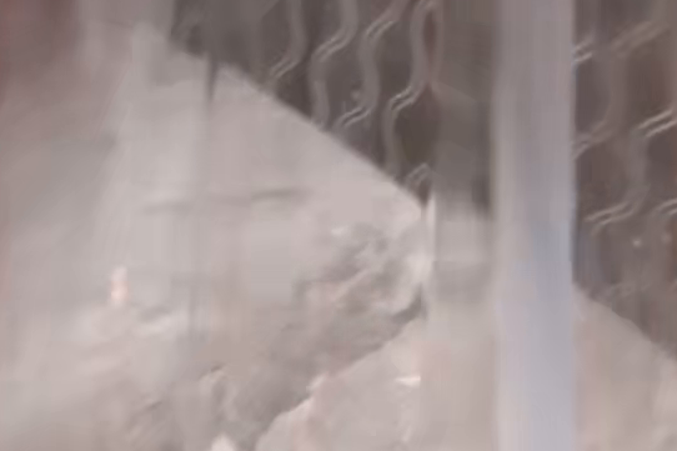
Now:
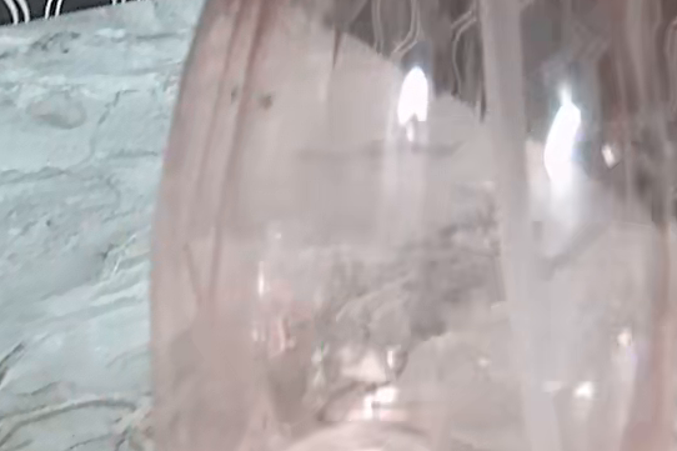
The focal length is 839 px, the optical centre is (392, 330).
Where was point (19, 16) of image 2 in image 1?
out of view
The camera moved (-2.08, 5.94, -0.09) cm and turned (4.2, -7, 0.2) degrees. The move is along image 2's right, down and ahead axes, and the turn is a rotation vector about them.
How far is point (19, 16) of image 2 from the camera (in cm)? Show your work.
Same point in image 1: out of view, so can't triangulate
Estimated depth ~ 48.5 cm
